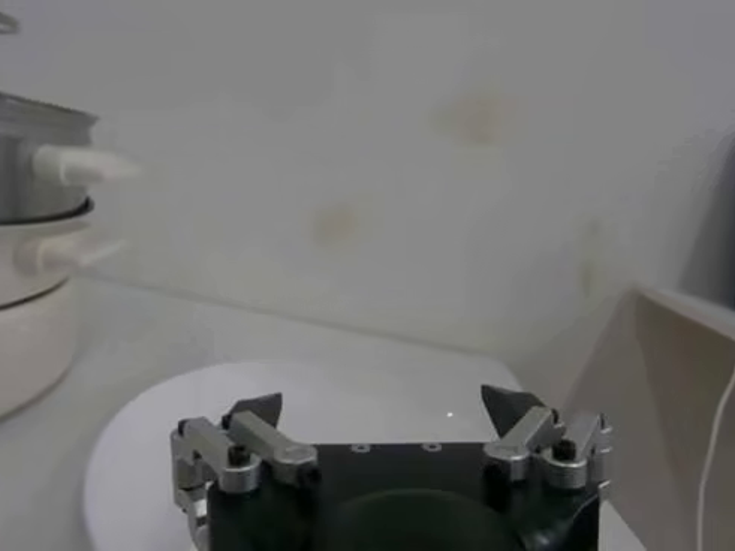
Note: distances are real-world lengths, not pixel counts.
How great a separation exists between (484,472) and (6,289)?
1.051 ft

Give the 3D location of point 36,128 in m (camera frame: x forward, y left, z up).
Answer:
(0.310, 0.210, 0.094)

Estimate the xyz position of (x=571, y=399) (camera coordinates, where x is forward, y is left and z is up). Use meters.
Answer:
(0.746, -0.309, -0.187)

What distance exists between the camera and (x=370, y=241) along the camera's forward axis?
67.9 centimetres

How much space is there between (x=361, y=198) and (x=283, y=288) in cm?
16.4

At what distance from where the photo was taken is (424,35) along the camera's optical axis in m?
0.625

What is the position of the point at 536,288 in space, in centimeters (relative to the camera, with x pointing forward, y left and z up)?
(70.7, -24.2, -1.8)

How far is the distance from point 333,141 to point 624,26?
402mm

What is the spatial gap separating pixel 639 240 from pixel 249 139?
558 mm

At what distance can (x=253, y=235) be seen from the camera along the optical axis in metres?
0.668

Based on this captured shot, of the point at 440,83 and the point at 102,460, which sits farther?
the point at 440,83

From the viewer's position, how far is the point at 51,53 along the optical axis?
608mm

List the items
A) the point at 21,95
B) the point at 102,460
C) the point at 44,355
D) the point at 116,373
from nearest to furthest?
the point at 102,460, the point at 44,355, the point at 116,373, the point at 21,95

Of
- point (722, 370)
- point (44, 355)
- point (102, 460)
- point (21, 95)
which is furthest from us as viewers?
point (722, 370)

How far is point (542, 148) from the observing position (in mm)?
665

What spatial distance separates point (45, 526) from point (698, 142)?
0.818 m

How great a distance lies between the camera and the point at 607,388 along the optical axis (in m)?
0.746

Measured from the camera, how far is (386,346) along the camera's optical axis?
0.665 m

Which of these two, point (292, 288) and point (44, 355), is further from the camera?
point (292, 288)

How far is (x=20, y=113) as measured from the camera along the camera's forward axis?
0.974 ft

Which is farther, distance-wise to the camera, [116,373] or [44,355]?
[116,373]

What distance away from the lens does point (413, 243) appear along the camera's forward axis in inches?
26.89

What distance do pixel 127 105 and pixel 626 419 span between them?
0.843 m
